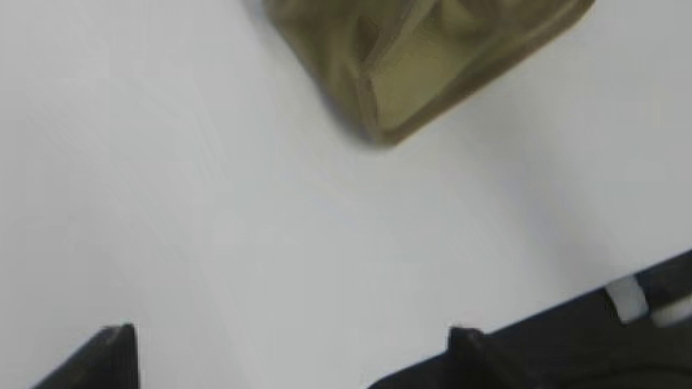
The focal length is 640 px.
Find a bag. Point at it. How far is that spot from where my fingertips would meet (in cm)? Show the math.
Where the fingertips would meet: pixel (287, 370), depth ≈ 12.0 cm
Bag: pixel (445, 16), depth ≈ 43.9 cm
Ahead = object depth − fingertip depth = 43.9 − 12.0 = 31.9 cm
Right of the fingertips ≈ 11.3 cm
Down from the fingertips ≈ -15.9 cm
Straight-line distance = √(ahead² + right² + down²) = √(31.9² + 11.3² + (-15.9)²) = 37.4 cm
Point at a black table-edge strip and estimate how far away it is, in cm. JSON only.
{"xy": [569, 318], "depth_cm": 43.0}
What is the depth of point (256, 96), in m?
0.467
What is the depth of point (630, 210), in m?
0.435
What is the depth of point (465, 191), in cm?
43.8
